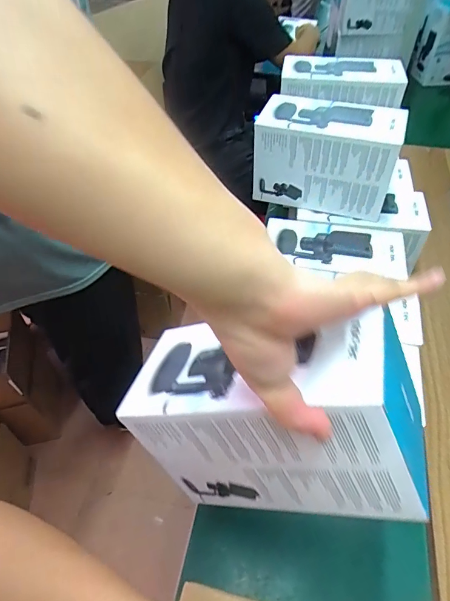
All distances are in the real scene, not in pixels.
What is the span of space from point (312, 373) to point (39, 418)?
1.138 metres

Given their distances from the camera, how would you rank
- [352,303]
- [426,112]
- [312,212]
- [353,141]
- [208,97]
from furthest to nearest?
[426,112] → [208,97] → [312,212] → [353,141] → [352,303]

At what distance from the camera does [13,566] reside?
0.271 meters

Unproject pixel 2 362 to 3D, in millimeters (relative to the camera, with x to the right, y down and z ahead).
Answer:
(-703, 196, 1267)

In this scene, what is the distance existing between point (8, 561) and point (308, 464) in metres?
0.223

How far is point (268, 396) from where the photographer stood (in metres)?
0.257

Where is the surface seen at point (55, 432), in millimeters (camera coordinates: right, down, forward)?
(-584, 455, 1382)

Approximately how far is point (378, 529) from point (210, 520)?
8.59 inches

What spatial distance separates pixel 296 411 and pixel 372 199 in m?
0.522

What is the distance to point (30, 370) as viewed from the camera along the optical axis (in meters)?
1.513

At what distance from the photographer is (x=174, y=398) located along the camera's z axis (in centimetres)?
34.1

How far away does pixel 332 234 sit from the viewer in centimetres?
69.5

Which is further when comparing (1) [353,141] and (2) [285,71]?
(2) [285,71]

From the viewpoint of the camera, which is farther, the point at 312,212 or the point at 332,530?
the point at 312,212

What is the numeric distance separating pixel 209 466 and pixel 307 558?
268 millimetres

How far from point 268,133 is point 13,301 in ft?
1.613

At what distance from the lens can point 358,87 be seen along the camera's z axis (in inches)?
29.59

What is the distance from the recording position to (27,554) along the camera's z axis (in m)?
0.277

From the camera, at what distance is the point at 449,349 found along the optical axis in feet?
2.193

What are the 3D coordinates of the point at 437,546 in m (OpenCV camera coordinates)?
(0.261, 0.301, 0.492)

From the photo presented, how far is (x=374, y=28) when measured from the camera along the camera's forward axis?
129.1 centimetres

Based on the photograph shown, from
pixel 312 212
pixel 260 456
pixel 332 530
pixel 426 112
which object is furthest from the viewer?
pixel 426 112

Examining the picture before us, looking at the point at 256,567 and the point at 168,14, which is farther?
the point at 168,14
